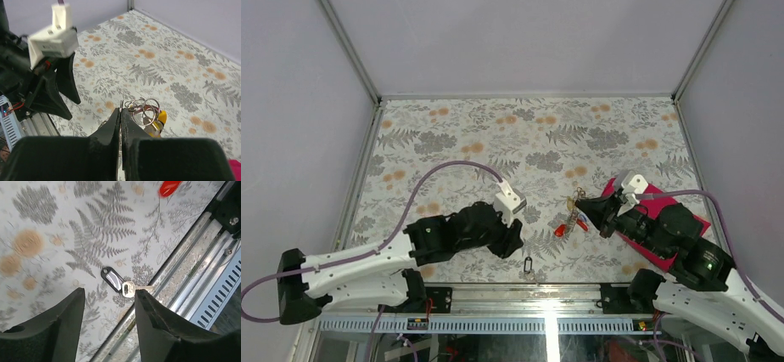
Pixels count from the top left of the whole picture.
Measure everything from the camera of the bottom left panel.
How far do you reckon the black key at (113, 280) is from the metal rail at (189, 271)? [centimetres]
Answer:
Around 13.3 centimetres, point to point.
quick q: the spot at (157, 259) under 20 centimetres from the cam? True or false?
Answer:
false
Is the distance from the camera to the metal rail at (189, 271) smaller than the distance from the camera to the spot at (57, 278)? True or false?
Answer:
false
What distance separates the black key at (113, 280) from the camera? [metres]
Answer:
0.313 metres from the camera.
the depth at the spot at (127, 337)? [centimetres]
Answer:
31.6 centimetres.
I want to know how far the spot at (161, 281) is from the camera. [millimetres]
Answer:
About 333 millimetres from the camera.
